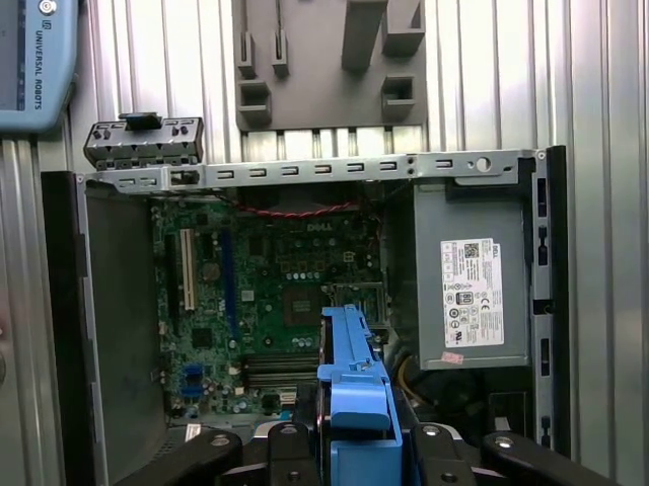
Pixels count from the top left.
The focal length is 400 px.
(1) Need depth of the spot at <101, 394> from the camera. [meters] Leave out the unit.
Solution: 0.288
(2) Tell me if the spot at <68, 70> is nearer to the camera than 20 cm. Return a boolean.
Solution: False
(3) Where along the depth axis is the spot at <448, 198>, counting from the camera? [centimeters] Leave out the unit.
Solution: 28.3
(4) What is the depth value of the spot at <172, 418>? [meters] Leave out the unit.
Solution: 0.440
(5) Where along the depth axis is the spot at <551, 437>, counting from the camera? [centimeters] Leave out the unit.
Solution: 28.2
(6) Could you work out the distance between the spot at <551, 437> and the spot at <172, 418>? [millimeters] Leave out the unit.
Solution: 368
